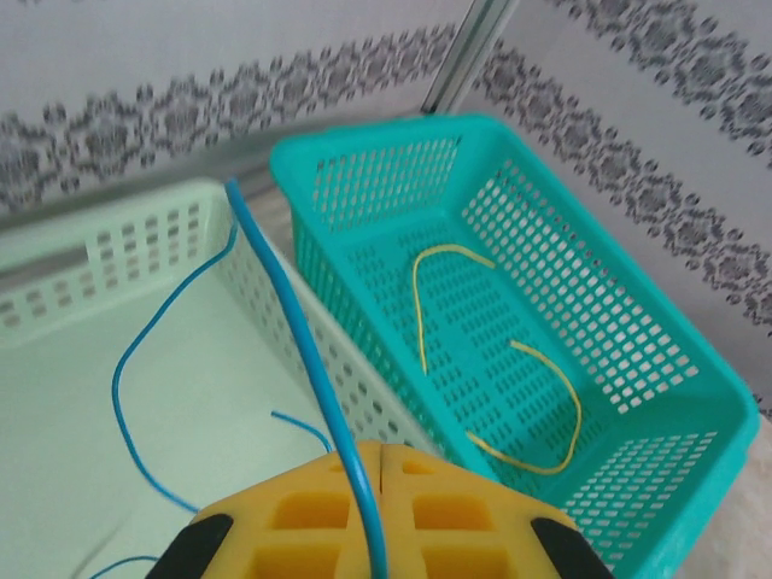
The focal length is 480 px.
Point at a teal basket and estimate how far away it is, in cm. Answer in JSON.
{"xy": [379, 193], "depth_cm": 43.1}
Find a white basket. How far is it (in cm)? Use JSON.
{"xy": [87, 276], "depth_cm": 29.8}
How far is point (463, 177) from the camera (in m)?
0.488
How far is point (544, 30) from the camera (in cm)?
55.3
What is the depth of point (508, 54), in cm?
59.2
